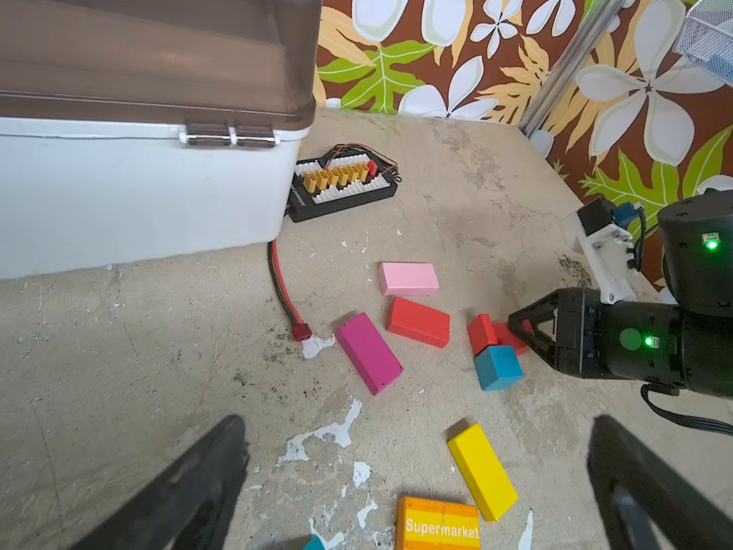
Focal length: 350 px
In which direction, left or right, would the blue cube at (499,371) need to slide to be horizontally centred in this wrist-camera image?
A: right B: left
B
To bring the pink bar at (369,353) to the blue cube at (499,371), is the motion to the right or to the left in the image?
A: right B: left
A
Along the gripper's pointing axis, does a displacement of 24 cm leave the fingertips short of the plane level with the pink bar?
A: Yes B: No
B
